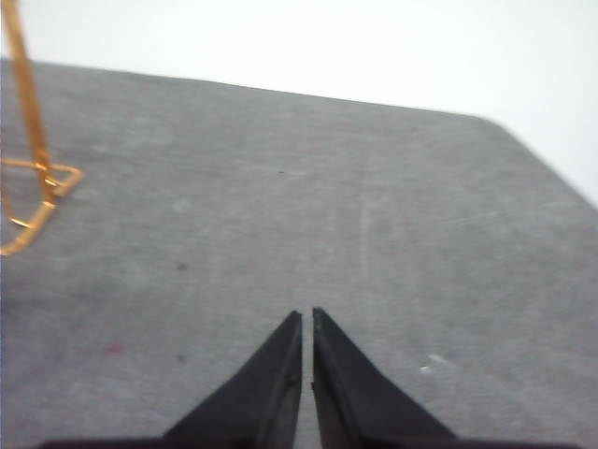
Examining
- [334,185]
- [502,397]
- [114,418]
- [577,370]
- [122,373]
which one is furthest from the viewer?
[334,185]

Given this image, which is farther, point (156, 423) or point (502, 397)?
point (502, 397)

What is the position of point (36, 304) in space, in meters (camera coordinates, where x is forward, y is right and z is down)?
(0.258, -0.164, 0.049)

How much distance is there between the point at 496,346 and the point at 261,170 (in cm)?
28.0

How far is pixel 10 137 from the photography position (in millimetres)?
427

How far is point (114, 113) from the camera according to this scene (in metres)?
0.516

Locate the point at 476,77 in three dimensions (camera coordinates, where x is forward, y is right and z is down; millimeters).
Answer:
(687, 273, -236)

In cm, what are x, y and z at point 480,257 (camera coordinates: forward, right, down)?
(37.5, 15.4, 3.0)

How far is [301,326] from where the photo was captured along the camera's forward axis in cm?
11.0

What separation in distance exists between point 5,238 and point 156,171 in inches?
5.76

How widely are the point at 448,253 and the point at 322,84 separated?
41.6 cm

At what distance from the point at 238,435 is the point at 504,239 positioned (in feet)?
1.295

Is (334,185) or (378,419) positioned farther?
(334,185)

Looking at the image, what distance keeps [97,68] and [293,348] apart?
0.693 m

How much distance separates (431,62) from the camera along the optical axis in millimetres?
673

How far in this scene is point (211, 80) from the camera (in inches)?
26.82

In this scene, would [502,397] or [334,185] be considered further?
[334,185]

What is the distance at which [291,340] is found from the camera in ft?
0.335

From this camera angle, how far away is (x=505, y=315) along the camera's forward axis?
12.42 inches

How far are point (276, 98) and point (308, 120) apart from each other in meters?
0.094

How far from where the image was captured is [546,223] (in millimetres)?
450

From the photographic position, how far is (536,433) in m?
0.237

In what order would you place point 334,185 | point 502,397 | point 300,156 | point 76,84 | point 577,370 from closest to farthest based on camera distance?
point 502,397 < point 577,370 < point 334,185 < point 300,156 < point 76,84
